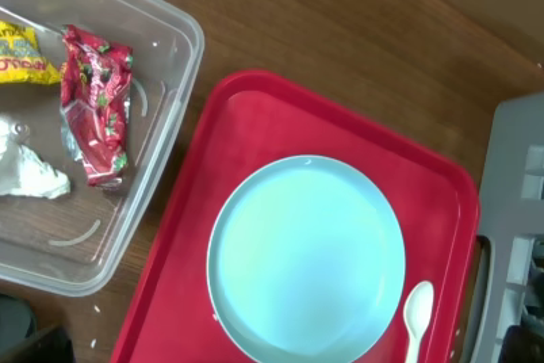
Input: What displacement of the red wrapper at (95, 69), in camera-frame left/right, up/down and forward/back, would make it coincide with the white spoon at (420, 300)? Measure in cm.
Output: Right: 27.0 cm; down: 19.5 cm; forward: 9.5 cm
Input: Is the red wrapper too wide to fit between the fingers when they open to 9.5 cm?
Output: No
